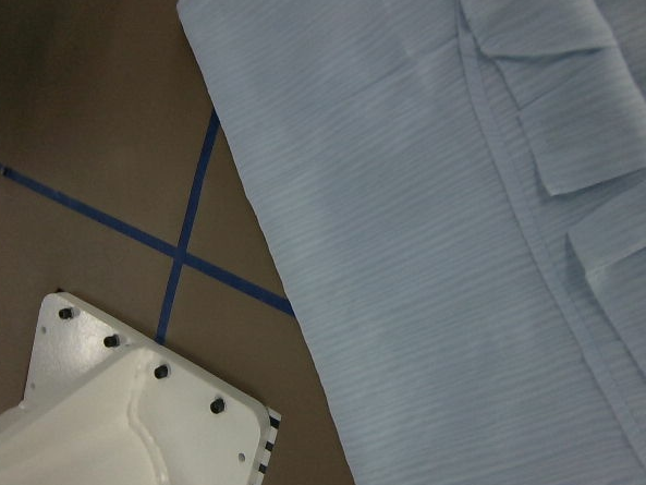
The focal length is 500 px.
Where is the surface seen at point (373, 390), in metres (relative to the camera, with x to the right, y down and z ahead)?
(0.034, 0.101, 0.344)

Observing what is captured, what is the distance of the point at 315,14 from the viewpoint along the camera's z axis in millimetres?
348

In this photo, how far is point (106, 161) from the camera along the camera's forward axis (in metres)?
0.442

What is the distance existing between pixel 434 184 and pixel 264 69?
15.2cm

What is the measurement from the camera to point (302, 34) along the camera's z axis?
1.158 feet

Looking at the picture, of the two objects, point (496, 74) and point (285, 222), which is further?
point (285, 222)

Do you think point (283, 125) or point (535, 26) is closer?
point (535, 26)

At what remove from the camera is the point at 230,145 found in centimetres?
38.1

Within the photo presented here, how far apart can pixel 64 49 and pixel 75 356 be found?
0.276m

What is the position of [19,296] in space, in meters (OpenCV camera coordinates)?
(-0.299, 0.054, 0.501)

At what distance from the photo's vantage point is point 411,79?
324 millimetres

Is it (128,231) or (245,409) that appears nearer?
(245,409)

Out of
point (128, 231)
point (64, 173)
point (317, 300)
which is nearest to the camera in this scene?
point (317, 300)

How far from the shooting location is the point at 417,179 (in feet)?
1.067

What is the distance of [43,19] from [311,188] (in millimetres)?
320

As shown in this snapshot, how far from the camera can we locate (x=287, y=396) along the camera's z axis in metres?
0.376

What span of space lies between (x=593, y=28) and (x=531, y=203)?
10.2 cm

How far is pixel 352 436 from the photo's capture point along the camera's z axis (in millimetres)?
352

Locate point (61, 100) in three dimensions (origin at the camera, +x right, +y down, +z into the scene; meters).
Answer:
(-0.238, -0.129, 0.461)

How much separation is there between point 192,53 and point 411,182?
20.5 cm

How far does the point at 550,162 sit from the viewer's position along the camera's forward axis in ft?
0.956

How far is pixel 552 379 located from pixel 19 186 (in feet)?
1.617

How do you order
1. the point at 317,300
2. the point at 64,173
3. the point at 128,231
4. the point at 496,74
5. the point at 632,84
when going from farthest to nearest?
the point at 64,173
the point at 128,231
the point at 317,300
the point at 496,74
the point at 632,84
